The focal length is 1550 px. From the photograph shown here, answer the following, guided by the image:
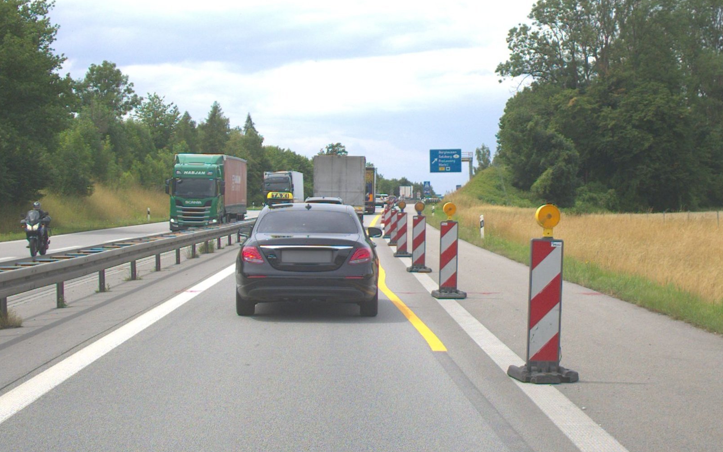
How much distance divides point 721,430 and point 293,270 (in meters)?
8.53

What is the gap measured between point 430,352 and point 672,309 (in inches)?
253

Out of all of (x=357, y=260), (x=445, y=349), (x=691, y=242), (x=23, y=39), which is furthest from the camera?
(x=23, y=39)

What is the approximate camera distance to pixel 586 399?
39.6 ft

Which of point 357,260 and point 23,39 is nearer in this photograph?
point 357,260

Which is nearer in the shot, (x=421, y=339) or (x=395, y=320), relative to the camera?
(x=421, y=339)

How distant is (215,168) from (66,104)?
27.6 ft

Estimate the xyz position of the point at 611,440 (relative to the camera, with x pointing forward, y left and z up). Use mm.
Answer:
(9901, -1601, -1360)

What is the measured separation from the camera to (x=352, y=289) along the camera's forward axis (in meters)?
18.2

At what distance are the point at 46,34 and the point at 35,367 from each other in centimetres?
6568

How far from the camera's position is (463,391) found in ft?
40.9

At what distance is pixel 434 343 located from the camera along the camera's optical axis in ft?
53.8

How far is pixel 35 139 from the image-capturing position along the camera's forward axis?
7899 cm

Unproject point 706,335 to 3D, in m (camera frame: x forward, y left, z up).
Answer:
(17.70, -3.94, -1.25)

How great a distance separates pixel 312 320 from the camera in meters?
19.4

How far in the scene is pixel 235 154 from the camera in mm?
79703

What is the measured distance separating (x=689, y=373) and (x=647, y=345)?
8.47 feet

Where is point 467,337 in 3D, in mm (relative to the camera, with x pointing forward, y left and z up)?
(17263, -1177, -1237)

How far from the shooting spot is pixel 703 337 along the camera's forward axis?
17.6 metres

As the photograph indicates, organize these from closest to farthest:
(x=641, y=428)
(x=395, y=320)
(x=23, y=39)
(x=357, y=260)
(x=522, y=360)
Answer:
(x=641, y=428) → (x=522, y=360) → (x=357, y=260) → (x=395, y=320) → (x=23, y=39)

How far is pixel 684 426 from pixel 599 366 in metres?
3.81

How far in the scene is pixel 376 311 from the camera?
62.6ft

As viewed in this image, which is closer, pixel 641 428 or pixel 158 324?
pixel 641 428
